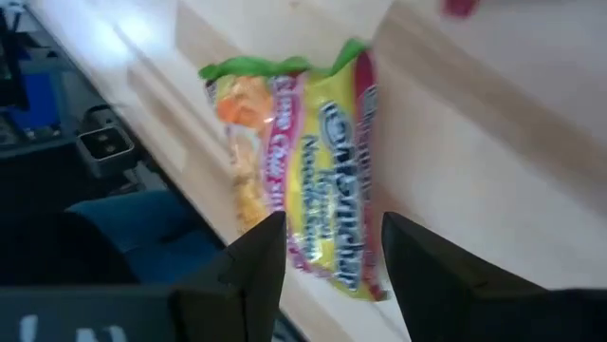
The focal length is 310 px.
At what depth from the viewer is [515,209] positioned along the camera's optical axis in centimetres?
13.4

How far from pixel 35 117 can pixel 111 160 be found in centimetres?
267.7

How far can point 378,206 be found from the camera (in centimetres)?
17.8

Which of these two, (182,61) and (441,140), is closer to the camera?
(441,140)

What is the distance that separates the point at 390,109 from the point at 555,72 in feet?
0.21

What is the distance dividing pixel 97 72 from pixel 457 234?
1.395 feet

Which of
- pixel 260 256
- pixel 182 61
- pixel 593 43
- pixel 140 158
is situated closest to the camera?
pixel 260 256

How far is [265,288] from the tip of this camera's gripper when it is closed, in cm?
4.1

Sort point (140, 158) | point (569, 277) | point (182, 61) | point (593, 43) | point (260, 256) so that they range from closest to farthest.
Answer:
1. point (260, 256)
2. point (593, 43)
3. point (569, 277)
4. point (182, 61)
5. point (140, 158)

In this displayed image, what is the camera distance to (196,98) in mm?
254

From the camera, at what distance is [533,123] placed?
0.12 meters

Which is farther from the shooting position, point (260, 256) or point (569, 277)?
point (569, 277)

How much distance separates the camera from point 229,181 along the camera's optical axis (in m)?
0.26

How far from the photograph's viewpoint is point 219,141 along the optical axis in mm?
254

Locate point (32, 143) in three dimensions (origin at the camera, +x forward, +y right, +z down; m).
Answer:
(2.272, -2.051, -0.218)

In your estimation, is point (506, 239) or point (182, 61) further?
point (182, 61)

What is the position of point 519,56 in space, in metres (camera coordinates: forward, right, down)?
(0.115, 0.081, -0.044)

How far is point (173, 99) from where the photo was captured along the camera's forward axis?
27.8 centimetres

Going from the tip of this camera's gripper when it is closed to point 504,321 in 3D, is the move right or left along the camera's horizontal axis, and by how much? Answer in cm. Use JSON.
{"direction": "right", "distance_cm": 2.1}

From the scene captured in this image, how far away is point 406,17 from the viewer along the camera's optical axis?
0.14 meters

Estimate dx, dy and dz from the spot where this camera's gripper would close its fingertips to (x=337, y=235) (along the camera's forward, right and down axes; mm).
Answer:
(45, 5, 13)

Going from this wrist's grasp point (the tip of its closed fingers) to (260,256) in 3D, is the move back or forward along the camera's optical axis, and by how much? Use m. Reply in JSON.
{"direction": "back", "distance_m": 0.037}

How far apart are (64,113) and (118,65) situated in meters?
2.65

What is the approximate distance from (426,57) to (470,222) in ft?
0.27

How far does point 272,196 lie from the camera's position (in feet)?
0.57

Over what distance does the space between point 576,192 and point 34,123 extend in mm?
3074

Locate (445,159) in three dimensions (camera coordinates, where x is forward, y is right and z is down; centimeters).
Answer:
(14.6, 6.6, -0.7)
